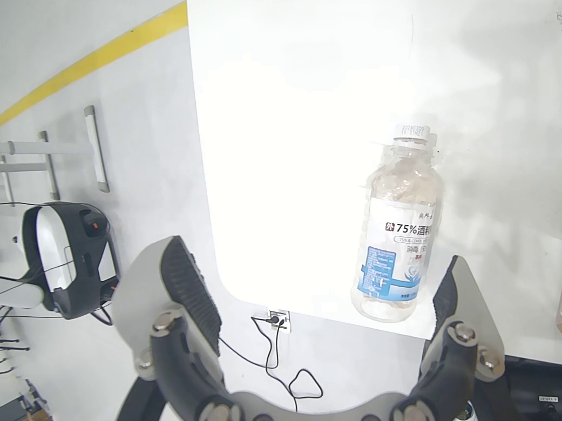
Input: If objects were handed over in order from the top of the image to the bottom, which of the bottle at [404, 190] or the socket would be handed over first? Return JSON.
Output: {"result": "the bottle"}
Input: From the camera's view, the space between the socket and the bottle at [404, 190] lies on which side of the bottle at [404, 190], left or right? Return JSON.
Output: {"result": "left"}
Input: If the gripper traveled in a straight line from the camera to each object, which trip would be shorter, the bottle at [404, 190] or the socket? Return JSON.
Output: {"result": "the bottle"}
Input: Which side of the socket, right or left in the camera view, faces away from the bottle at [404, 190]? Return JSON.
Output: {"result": "left"}
